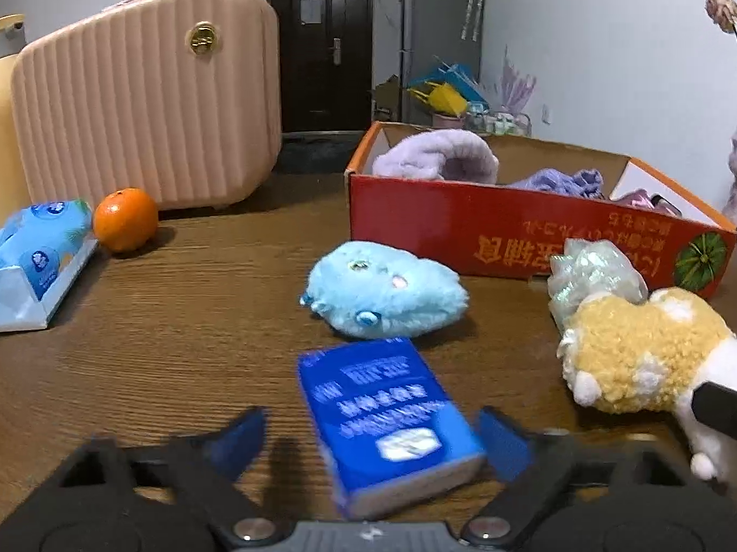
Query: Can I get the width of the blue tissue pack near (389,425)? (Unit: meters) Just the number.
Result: 0.055
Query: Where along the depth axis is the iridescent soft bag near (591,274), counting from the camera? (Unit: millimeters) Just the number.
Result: 204
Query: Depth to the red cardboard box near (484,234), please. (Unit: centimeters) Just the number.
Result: 26.2
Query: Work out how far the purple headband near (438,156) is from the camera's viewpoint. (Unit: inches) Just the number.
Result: 9.7
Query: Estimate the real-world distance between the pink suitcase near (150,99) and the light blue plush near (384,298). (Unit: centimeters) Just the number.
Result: 30.3
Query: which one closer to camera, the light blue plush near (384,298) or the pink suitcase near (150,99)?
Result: light blue plush
